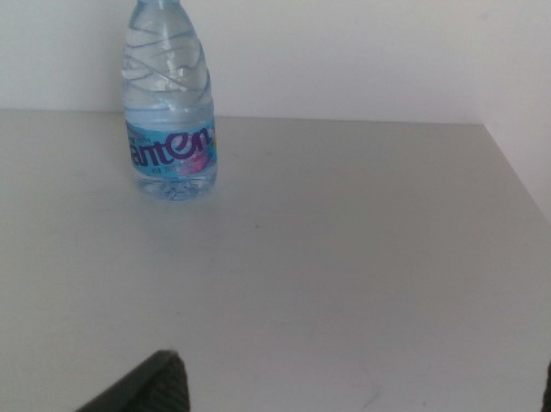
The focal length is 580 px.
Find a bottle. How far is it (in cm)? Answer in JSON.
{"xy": [166, 84], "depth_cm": 42.7}
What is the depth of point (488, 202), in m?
0.506
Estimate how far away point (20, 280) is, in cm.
37.8
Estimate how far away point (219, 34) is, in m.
0.586
